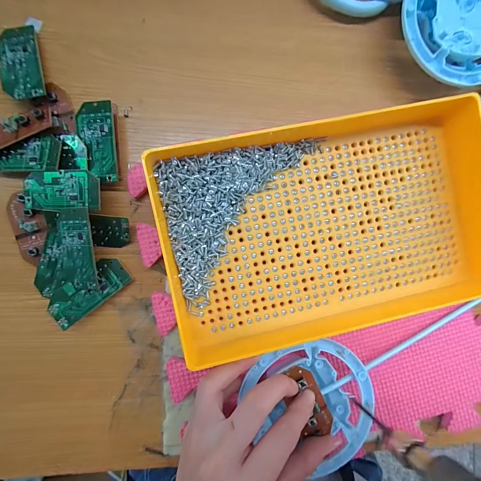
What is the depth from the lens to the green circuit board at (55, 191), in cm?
18.2
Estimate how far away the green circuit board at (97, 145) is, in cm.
18.7
